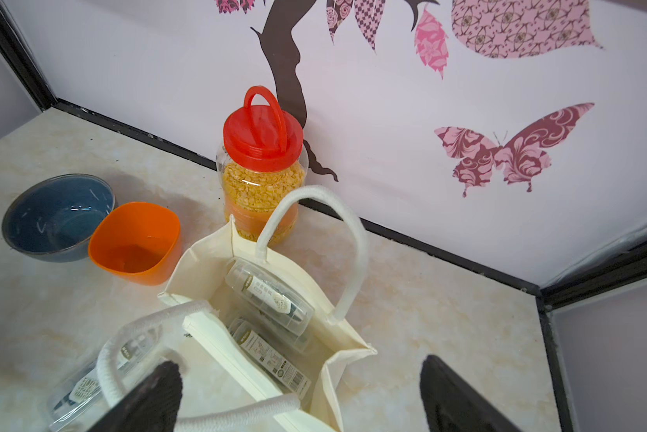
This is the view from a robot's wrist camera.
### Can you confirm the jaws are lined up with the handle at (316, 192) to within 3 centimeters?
Yes

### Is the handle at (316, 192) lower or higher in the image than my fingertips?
Higher

